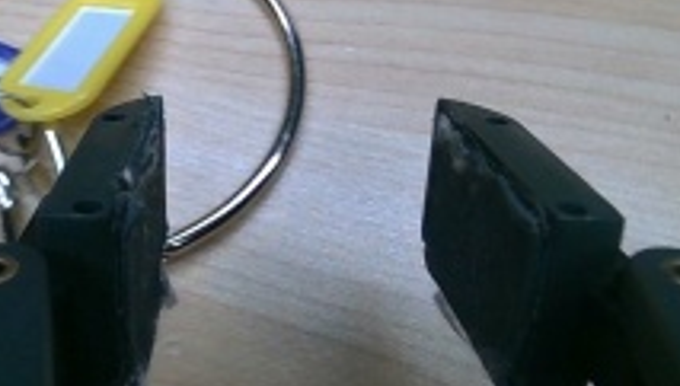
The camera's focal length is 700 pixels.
Who is nearer to the camera, pixel (84, 237) or pixel (381, 193)?
I'd say pixel (84, 237).
Looking at this photo, what's the depth of the coloured tag @ (81, 52)? I need it in cm.
Estimated at 13.3 centimetres.
Need to know how much deeper pixel (426, 314) is than pixel (94, 301). I need it in cm.
Around 5.9 centimetres, I think.
How much distance separates the camera from pixel (582, 221)? I need it in cm.
7.3 centimetres.
Length of the straight line joining the coloured tag @ (81, 52) and pixel (84, 237)? I need it in cm.
Roughly 7.7 centimetres.
How much is the distance from pixel (582, 221) to pixel (381, 193)? I need it in cm.
Best guess: 6.8 centimetres.
More than 30 centimetres between the camera and pixel (352, 374)?
no
